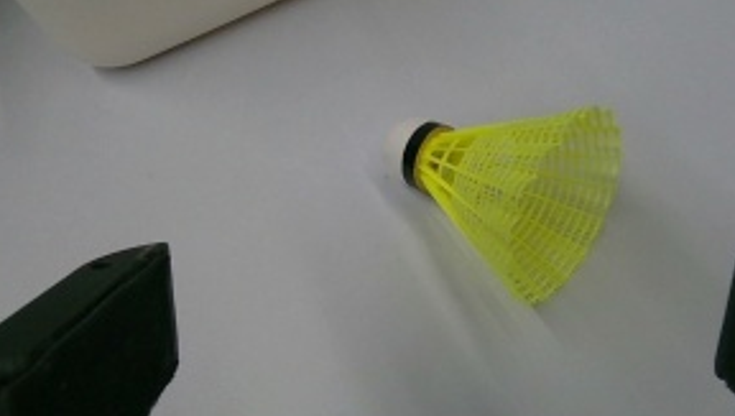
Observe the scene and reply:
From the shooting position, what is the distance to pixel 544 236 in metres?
0.199

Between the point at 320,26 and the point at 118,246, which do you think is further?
the point at 320,26

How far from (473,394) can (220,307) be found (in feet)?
0.317

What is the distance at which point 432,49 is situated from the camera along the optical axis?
0.259m

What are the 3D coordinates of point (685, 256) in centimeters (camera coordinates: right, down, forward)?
(11.1, 1.7, 18.7)

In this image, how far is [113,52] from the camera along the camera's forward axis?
10.51 inches

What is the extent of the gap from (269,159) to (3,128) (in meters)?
0.141

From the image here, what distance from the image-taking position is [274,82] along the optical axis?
0.264m

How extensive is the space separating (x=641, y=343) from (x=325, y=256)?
11.4cm

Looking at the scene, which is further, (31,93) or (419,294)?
(31,93)

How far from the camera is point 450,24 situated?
10.45 inches

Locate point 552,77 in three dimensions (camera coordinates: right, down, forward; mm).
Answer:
(81, -56, 239)

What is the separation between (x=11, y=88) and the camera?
0.292 m

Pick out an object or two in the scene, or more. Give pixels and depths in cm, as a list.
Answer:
- shuttlecock [519, 187]: 15.3 cm

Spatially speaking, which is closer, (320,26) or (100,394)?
(100,394)

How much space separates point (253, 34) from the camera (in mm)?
284

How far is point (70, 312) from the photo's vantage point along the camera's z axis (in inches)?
2.55

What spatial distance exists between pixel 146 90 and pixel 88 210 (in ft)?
0.224
